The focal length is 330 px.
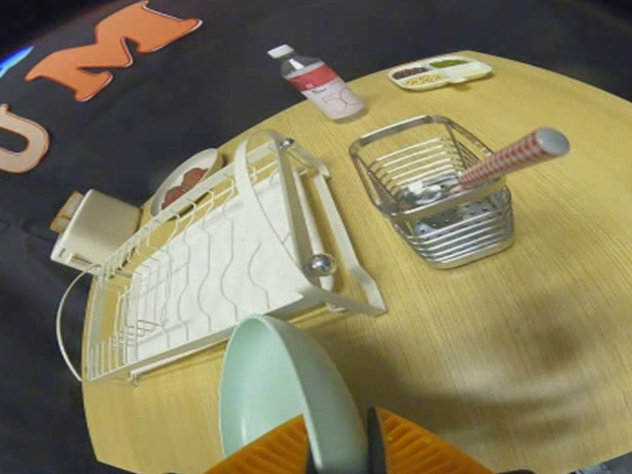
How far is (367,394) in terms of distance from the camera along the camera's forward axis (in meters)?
0.23

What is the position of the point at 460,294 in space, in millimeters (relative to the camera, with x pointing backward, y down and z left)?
(-237, 48, -112)

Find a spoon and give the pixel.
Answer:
[512, 157]

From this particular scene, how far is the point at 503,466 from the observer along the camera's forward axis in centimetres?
14.6

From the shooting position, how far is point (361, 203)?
0.35m

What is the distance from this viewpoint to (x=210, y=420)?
0.956 ft

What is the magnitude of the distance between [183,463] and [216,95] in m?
0.74

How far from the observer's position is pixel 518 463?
141mm

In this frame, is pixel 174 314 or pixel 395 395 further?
pixel 174 314

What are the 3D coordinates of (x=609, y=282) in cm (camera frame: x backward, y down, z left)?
(-17.4, 2.4, -21.7)

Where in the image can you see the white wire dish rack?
(216,262)

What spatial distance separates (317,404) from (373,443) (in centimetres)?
2.8

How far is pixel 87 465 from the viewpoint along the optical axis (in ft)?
1.73

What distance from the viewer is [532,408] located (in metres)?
0.16

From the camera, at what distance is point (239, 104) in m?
0.66

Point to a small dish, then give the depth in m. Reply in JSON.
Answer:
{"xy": [184, 182], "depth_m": 0.611}

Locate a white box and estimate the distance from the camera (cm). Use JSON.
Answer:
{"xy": [95, 229], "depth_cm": 58.6}

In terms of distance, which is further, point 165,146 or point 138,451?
point 165,146

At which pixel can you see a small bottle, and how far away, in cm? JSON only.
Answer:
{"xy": [321, 84], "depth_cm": 40.8}

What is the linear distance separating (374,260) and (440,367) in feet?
0.41

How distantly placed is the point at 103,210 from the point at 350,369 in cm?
65.7

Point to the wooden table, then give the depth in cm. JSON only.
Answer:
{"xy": [591, 328], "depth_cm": 16.7}

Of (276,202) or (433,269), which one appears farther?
(276,202)
